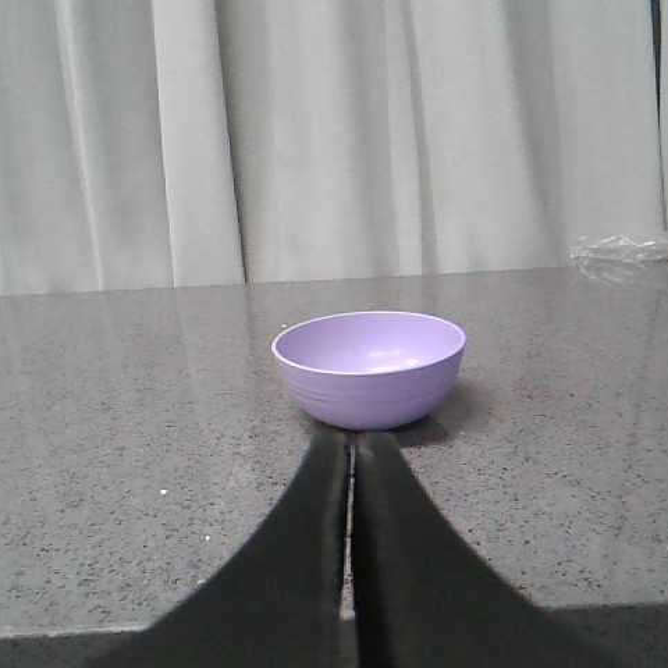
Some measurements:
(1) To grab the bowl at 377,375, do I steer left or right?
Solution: right
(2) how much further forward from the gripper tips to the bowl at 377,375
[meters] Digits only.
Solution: 0.271
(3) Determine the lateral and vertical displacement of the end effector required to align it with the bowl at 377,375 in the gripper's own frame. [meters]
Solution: right by 0.017, down by 0.113
